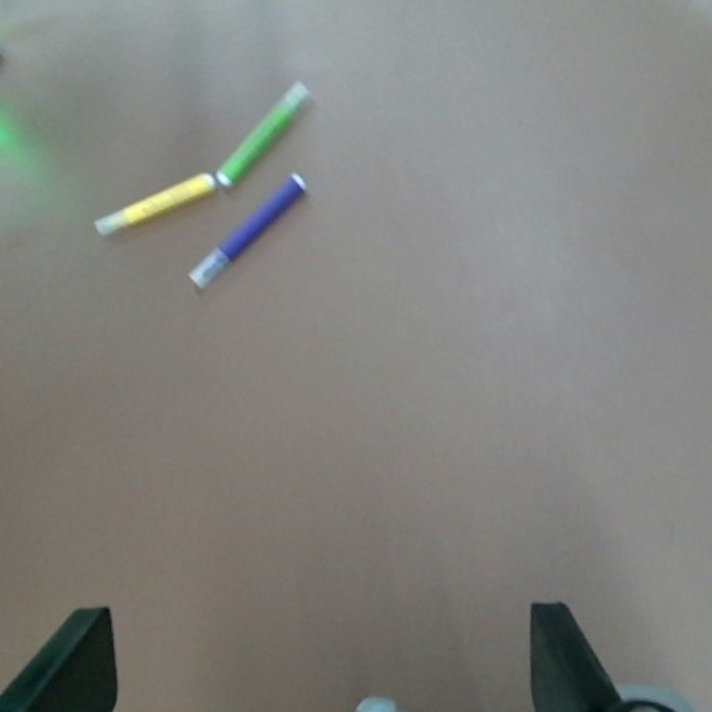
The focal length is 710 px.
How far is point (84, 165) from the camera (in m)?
0.805
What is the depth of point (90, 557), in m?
0.505
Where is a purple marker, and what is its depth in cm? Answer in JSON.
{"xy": [241, 238], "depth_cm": 61.7}
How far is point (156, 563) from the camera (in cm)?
48.2
